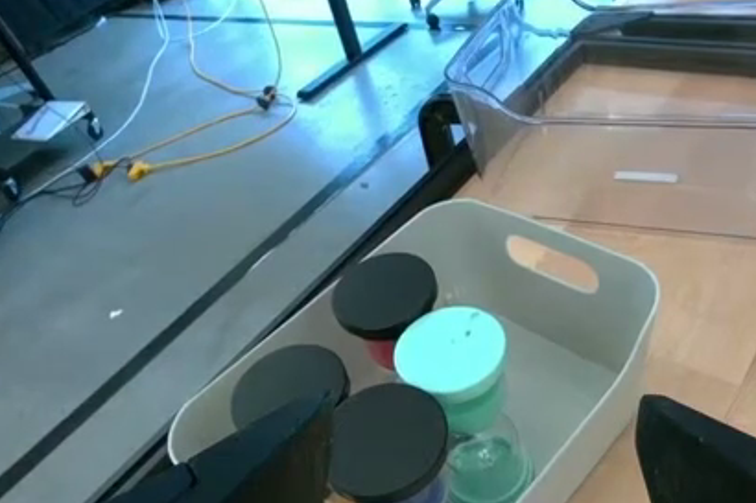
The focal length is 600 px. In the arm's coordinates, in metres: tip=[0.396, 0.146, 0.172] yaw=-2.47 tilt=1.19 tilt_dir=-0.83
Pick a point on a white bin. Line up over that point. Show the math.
White bin: at (576, 328)
Going straight down, the gripper lands: below the picture
Offset right in the picture ≈ 0.044 m
Offset up in the picture ≈ 0.167 m
Picture right, in the arm's axes = (cos(yaw), sin(yaw)) = (cos(-2.47), sin(-2.47)) = (-0.783, -0.622)
Picture up, in the arm's axes = (-sin(yaw), cos(yaw)) = (0.622, -0.783)
Move = offset right × picture right + offset up × picture up = 0.044 × (-0.783, -0.622) + 0.167 × (0.622, -0.783) = (0.069, -0.158) m
Goal = tip + move = (0.396, 0.146) + (0.069, -0.158) = (0.465, -0.012) m
Length of the move = √(0.069² + (-0.158)²) = 0.172 m
Lined up to begin with (within 0.02 m)? 0.172 ≥ 0.02, so no
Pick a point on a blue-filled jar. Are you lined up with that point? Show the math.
Blue-filled jar: at (391, 421)
Going straight down, the gripper lands: below the picture
Offset right in the picture ≈ -0.038 m
Offset up in the picture ≈ 0.062 m
Picture right, in the arm's axes = (cos(yaw), sin(yaw)) = (cos(-2.47), sin(-2.47)) = (-0.783, -0.622)
Picture up, in the arm's axes = (-sin(yaw), cos(yaw)) = (0.622, -0.783)
Move = offset right × picture right + offset up × picture up = -0.038 × (-0.783, -0.622) + 0.062 × (0.622, -0.783) = (0.068, -0.025) m
Goal = tip + move = (0.396, 0.146) + (0.068, -0.025) = (0.464, 0.121) m
Length of the move = √(0.068² + (-0.025)²) = 0.072 m
Lined up (within 0.02 m)? 0.072 ≥ 0.02, so no
